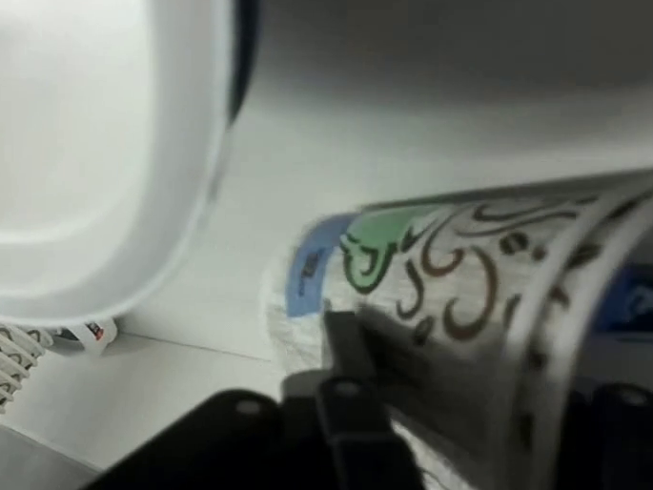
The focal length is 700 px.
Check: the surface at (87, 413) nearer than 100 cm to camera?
yes
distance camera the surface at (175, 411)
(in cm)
Looks like 47.2 cm.
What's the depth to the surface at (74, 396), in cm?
Estimated at 55.2 cm.
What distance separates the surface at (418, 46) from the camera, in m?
I'd say 0.167 m.
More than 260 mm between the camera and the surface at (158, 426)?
yes
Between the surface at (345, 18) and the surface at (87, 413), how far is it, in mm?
450 mm
